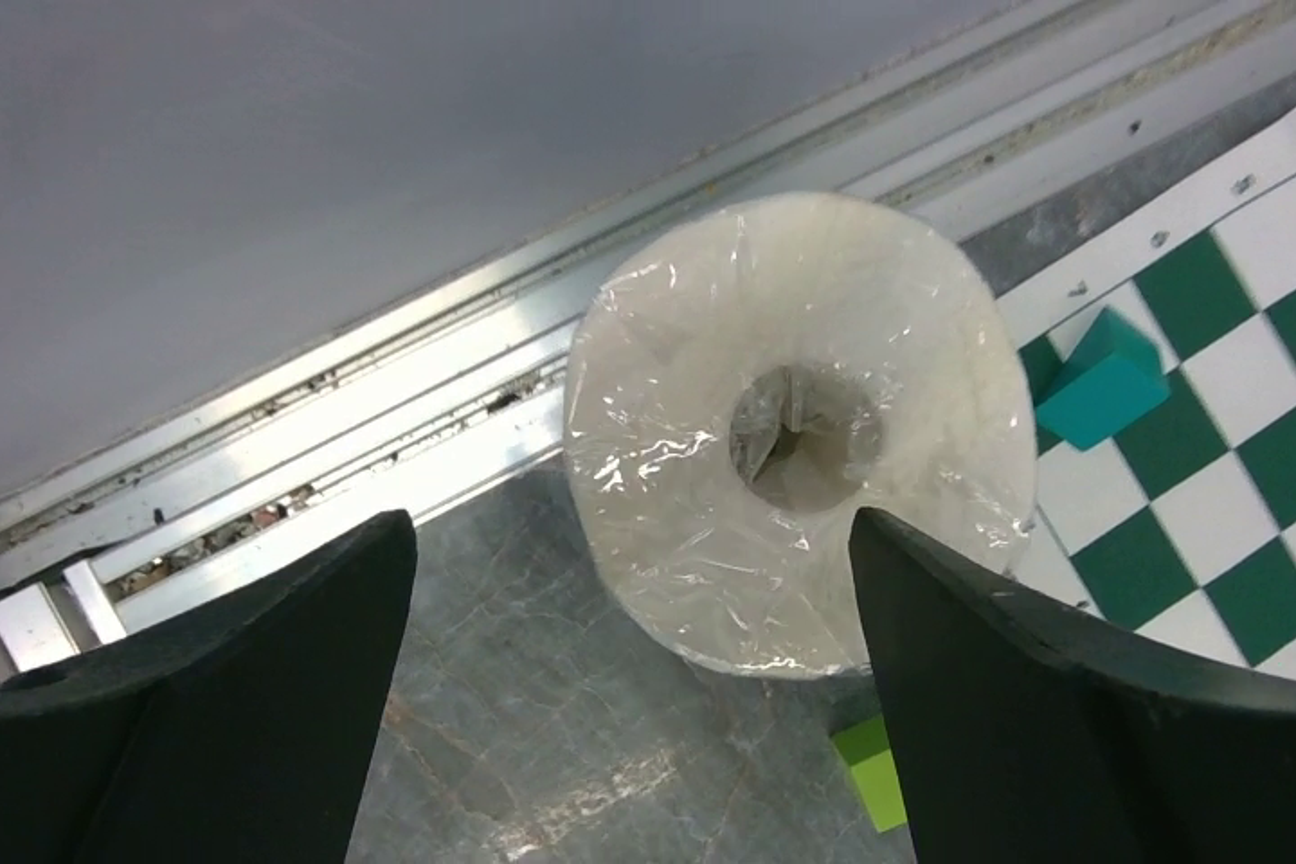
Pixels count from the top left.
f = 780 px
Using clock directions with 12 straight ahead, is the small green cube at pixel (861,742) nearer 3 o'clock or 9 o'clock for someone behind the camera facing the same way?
3 o'clock.
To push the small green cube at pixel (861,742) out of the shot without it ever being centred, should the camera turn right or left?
Left.
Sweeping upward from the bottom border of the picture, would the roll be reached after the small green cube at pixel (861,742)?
Yes.
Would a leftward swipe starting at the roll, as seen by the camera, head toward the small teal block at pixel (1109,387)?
No.
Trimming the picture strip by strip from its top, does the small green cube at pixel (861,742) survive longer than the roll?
Yes.
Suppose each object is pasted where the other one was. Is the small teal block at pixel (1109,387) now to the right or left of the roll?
Left.
